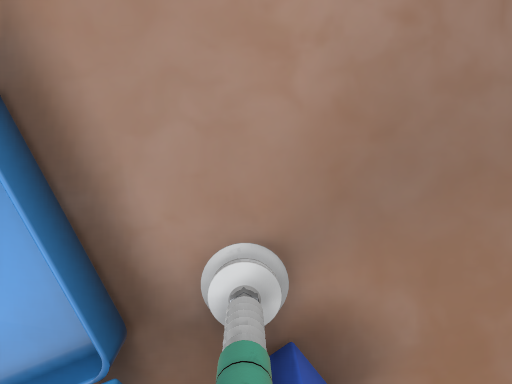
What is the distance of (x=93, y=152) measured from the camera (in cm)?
17.1

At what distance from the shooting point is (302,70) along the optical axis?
0.167 meters

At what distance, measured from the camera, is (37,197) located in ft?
0.516

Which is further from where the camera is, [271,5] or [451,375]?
[451,375]

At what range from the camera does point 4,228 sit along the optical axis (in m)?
0.174

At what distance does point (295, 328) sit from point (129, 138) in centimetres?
12.7

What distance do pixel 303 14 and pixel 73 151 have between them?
0.123 metres

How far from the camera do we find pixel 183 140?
0.562 ft

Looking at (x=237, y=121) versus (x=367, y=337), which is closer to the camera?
(x=237, y=121)

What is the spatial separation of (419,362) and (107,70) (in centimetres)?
21.7

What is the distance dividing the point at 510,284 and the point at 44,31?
257 millimetres

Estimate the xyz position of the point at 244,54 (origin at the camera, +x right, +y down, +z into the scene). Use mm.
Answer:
(-5, -62, 165)

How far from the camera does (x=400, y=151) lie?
17.5 cm

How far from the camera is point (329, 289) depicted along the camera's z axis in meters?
0.188

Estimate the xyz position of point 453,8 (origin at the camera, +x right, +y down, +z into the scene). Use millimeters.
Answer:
(89, -82, 164)

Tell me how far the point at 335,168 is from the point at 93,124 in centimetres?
11.6

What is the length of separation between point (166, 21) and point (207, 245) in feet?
0.345

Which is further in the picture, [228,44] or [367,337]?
[367,337]

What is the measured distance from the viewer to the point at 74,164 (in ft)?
0.564

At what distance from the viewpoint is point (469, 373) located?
0.656 ft

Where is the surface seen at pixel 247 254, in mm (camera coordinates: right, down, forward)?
(-4, 31, 180)
